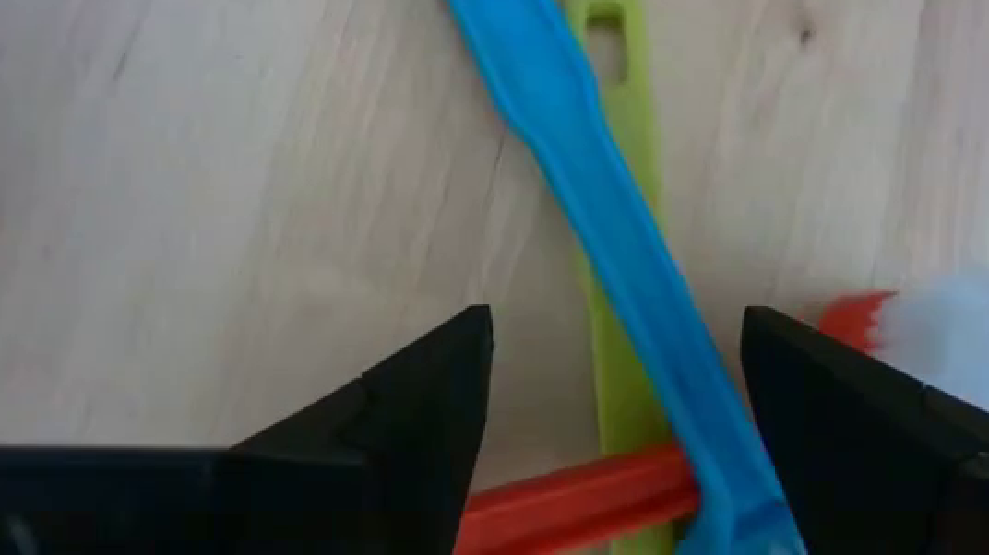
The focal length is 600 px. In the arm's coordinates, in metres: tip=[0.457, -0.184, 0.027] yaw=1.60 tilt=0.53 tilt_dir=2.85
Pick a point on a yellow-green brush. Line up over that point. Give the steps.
Yellow-green brush: at (624, 378)
Going straight down, the gripper lands at: (570, 331)
Error right in the picture ≈ 0.011 m
Error up in the picture ≈ -0.010 m
Picture right, in the arm's axes = (cos(yaw), sin(yaw)) = (cos(1.60), sin(1.60)) = (-0.029, 1.000)
Picture up, in the arm's axes = (-sin(yaw), cos(yaw)) = (-1.000, -0.029)
Move = error right * picture right + error up * picture up = 0.011 * (-0.029, 1.000) + (-0.010) * (-1.000, -0.029) = (0.010, 0.011) m
Target = tip + move = (0.457, -0.184) + (0.010, 0.011) = (0.467, -0.173) m
Distance to move = sqrt(0.010^2 + 0.011^2) = 0.015 m
Lined up before the move (within 0.02 m)? 0.015 < 0.02, so yes
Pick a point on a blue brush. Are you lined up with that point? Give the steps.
Blue brush: at (576, 168)
Going straight down, the gripper lands at: (570, 331)
Error right in the picture ≈ 0.000 m
Error up in the picture ≈ 0.034 m
Picture right, in the arm's axes = (cos(yaw), sin(yaw)) = (cos(1.60), sin(1.60)) = (-0.029, 1.000)
Picture up, in the arm's axes = (-sin(yaw), cos(yaw)) = (-1.000, -0.029)
Move = error right * picture right + error up * picture up = 0.000 * (-0.029, 1.000) + 0.034 * (-1.000, -0.029) = (-0.034, -0.001) m
Target = tip + move = (0.457, -0.184) + (-0.034, -0.001) = (0.423, -0.185) m
Distance to move = sqrt((-0.034)^2 + (-0.001)^2) = 0.034 m
Lined up (within 0.02 m)? 0.034 >= 0.02, so no
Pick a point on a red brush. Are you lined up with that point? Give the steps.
Red brush: at (567, 500)
Going straight down, the gripper lands at: (570, 331)
Error right in the picture ≈ -0.004 m
Error up in the picture ≈ -0.032 m
Picture right, in the arm's axes = (cos(yaw), sin(yaw)) = (cos(1.60), sin(1.60)) = (-0.029, 1.000)
Picture up, in the arm's axes = (-sin(yaw), cos(yaw)) = (-1.000, -0.029)
Move = error right * picture right + error up * picture up = -0.004 * (-0.029, 1.000) + (-0.032) * (-1.000, -0.029) = (0.032, -0.003) m
Target = tip + move = (0.457, -0.184) + (0.032, -0.003) = (0.489, -0.187) m
Distance to move = sqrt(0.032^2 + (-0.003)^2) = 0.032 m
Lined up (within 0.02 m)? 0.032 >= 0.02, so no
